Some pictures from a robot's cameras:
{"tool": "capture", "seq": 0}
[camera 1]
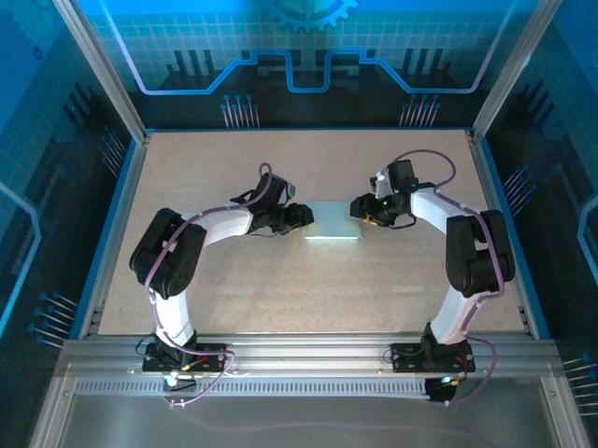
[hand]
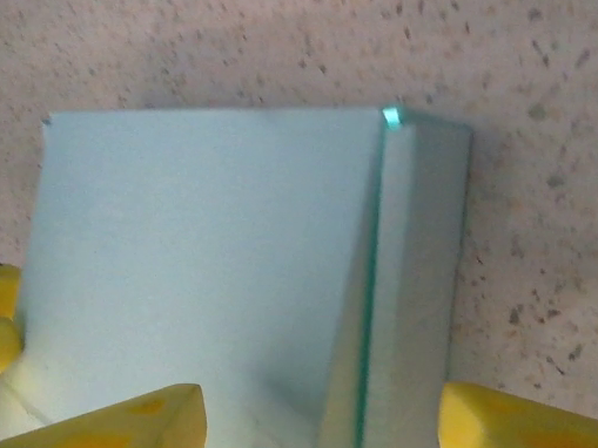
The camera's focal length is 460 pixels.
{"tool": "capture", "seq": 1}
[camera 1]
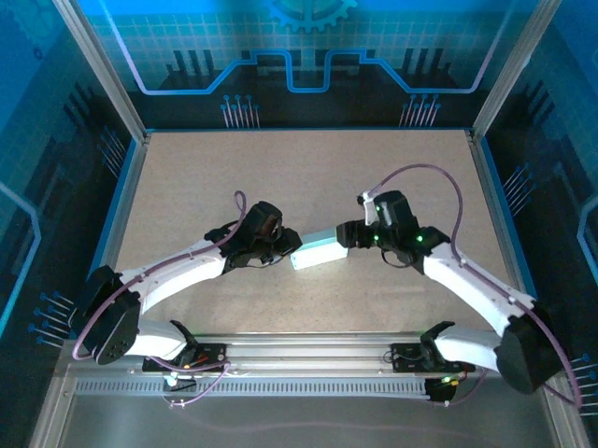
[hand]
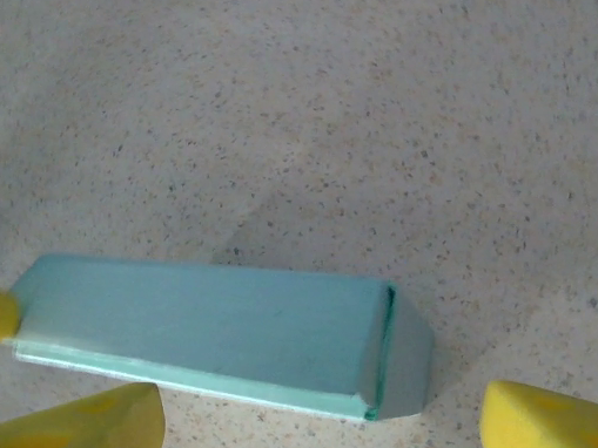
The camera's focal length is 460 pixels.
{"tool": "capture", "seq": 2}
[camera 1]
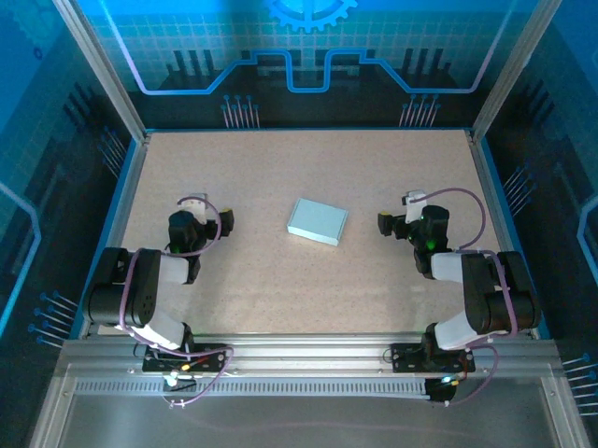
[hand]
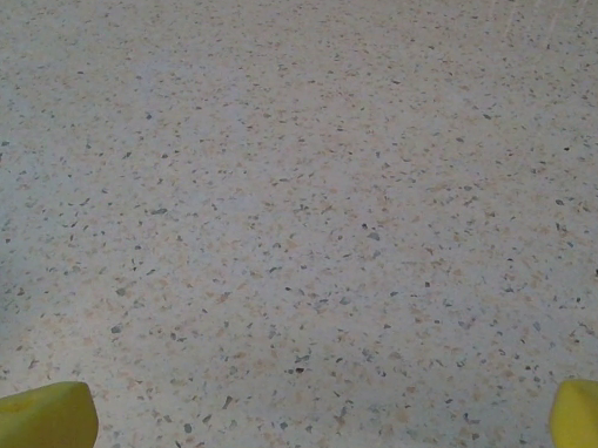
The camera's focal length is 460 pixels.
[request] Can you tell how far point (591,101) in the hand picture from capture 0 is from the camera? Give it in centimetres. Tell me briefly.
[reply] Looks like 10.3cm.
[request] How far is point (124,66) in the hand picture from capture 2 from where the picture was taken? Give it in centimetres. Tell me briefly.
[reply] It's about 30.1cm away.
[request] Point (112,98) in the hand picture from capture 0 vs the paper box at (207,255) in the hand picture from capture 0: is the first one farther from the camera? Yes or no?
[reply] Yes.
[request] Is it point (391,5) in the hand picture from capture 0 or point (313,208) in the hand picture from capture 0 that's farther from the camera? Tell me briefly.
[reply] Point (391,5) in the hand picture from capture 0 is farther.
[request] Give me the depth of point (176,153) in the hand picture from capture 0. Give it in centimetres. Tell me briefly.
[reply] 13.3cm.
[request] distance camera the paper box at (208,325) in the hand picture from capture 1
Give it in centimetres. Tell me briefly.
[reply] The paper box at (208,325) in the hand picture from capture 1 sits about 14.4cm away.
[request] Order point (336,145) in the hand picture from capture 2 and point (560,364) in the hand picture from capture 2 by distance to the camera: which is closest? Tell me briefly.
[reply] Point (560,364) in the hand picture from capture 2 sits closer.
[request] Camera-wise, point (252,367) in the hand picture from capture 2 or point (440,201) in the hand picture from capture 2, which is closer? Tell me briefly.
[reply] Point (252,367) in the hand picture from capture 2 is closest.
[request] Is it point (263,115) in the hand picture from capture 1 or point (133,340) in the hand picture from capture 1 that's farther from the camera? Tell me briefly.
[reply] Point (263,115) in the hand picture from capture 1 lies farther out.
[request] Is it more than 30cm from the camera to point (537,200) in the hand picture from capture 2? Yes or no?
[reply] No.
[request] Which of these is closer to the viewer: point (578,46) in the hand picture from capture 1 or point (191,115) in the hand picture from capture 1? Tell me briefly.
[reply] Point (578,46) in the hand picture from capture 1, I think.
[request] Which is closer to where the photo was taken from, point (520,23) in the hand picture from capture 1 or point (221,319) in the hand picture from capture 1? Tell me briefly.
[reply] The closer one is point (221,319) in the hand picture from capture 1.
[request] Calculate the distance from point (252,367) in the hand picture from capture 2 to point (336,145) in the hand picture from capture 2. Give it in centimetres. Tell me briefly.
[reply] Roughly 12.6cm in a straight line.
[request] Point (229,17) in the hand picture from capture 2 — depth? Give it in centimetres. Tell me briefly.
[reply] It's roughly 33.4cm from the lens.
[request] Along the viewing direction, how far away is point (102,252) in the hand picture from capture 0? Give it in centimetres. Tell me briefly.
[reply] Roughly 14.8cm.
